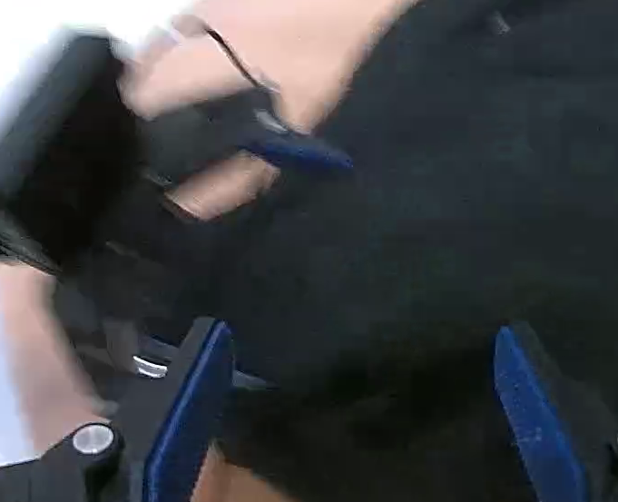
- Relative to the camera, is point column 151, row 415 farther off than point column 93, row 250?
- Nope
- Relative to the camera, is point column 1, row 154 farther off than point column 163, row 142?
- Nope
- Relative to the camera, is point column 165, row 12 farther off than point column 70, row 287?
- Yep
- Find the depth of point column 286, row 92. Spell it out.
- Forty-eight centimetres
- How far off is point column 70, row 287 from point column 93, row 250? Spell it out.
- Two centimetres
- If you measured straight from point column 286, row 92 to point column 151, row 415 with a ruler, what would you get? Spell it out.
- Forty-three centimetres
